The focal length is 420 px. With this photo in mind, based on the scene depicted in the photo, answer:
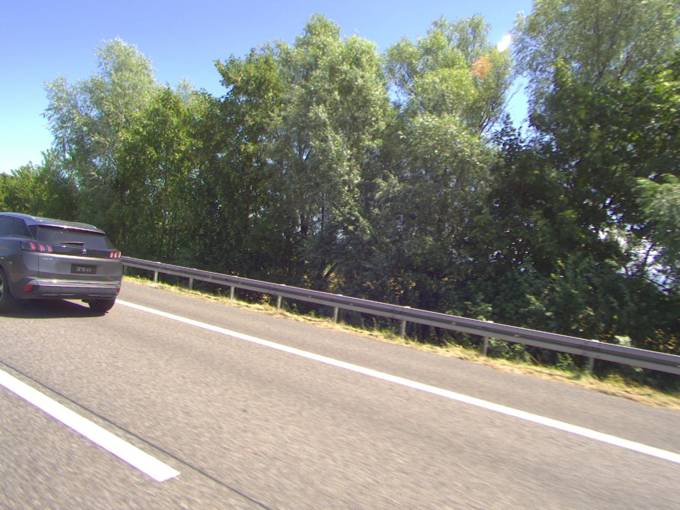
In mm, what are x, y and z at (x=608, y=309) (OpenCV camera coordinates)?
(6937, 1340, 10533)

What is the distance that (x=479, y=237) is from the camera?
12015 millimetres

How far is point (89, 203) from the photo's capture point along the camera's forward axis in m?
24.8

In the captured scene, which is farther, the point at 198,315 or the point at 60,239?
the point at 198,315

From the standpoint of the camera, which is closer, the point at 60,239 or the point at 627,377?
the point at 60,239

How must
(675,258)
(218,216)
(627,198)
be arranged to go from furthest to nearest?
(218,216), (627,198), (675,258)

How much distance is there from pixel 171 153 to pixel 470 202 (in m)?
14.7

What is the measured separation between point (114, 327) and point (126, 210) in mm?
16059

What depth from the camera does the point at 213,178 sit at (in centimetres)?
1802

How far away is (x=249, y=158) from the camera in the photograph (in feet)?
57.2

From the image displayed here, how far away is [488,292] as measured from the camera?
1219cm

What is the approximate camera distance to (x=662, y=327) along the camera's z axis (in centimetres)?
1069

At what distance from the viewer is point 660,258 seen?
9212mm

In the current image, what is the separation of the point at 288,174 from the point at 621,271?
452 inches

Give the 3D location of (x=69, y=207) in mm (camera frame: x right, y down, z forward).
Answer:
(-15685, -2661, 25099)

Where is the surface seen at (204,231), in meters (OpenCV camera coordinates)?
(-5.71, -0.96, 18.01)

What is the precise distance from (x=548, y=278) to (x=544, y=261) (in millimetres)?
686

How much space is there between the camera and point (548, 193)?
1178 cm

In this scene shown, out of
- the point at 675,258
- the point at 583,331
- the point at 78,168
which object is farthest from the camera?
the point at 78,168

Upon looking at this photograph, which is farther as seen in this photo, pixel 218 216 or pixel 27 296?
pixel 218 216

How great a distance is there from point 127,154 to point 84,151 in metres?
6.58

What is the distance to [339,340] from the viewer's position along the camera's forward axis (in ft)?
28.8

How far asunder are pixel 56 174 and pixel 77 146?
5.12 metres
